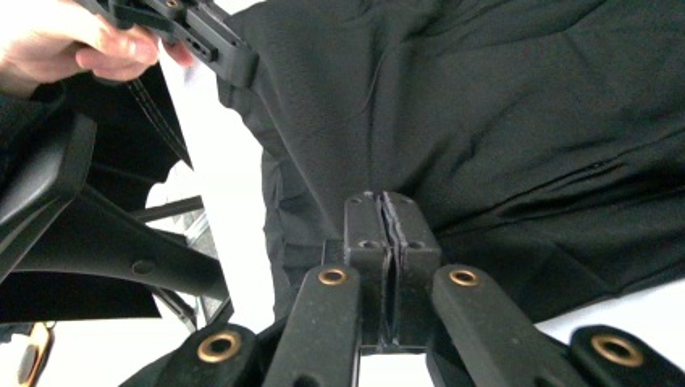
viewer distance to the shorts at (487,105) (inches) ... 5.0
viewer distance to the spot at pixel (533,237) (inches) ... 3.8
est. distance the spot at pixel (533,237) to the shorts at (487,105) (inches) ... 2.1
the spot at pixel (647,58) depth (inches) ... 3.7
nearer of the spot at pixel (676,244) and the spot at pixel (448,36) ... spot at pixel (676,244)
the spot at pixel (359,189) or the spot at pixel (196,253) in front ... spot at pixel (359,189)
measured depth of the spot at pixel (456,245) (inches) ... 4.5
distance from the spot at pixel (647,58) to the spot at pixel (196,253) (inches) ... 17.7
